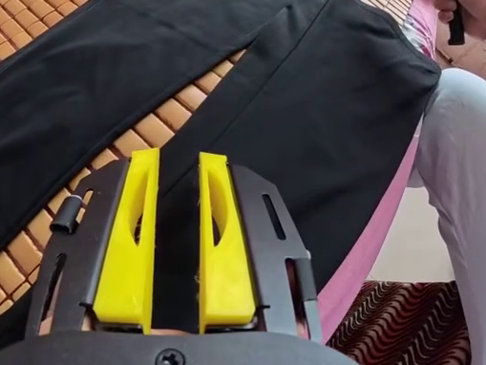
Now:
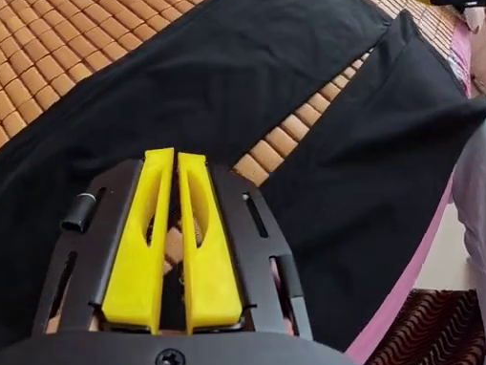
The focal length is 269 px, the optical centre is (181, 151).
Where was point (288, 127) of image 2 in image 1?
[184, 98]
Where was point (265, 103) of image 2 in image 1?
[157, 77]
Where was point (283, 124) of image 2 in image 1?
[178, 95]
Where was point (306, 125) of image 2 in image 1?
[205, 94]
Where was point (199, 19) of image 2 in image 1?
[104, 1]
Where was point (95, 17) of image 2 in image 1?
[11, 11]
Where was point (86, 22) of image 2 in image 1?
[3, 16]
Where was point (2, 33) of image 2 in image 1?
out of view
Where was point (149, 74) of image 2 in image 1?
[43, 58]
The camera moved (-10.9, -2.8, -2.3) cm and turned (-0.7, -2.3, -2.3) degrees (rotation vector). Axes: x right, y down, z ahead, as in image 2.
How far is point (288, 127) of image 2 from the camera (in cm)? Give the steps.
Match in image 1: (184, 98)
Lens distortion: too large to triangulate
Depth by eye ≈ 29.3 cm
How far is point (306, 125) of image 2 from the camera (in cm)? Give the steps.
Match in image 1: (205, 94)
Lens distortion: too large to triangulate
Depth by eye ≈ 29.7 cm
